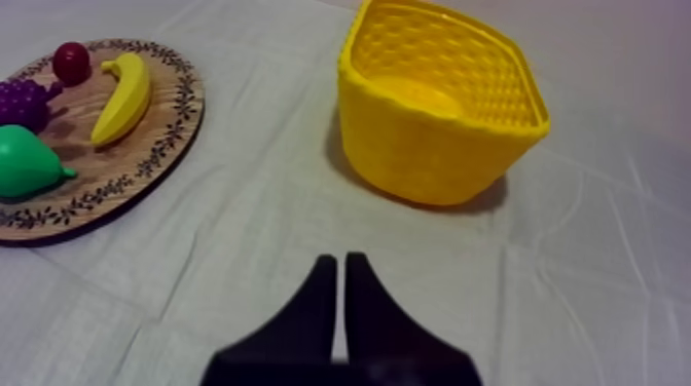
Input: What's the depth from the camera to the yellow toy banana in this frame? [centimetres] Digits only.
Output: 32.2
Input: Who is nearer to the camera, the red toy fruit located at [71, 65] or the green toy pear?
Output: green toy pear
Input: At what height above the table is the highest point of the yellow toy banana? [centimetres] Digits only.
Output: 3.6
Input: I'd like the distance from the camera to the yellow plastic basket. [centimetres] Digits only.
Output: 45.4
